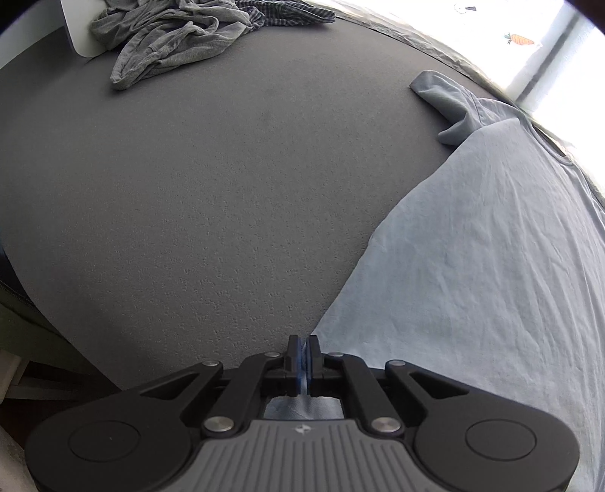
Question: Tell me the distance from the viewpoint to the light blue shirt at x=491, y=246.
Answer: around 9in

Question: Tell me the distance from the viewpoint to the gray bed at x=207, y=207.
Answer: around 8in

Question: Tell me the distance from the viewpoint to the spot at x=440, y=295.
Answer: around 8in

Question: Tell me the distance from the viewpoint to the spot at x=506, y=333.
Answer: around 8in

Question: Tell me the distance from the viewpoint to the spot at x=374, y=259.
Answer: around 8in

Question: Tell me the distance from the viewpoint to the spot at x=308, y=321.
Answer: around 7in

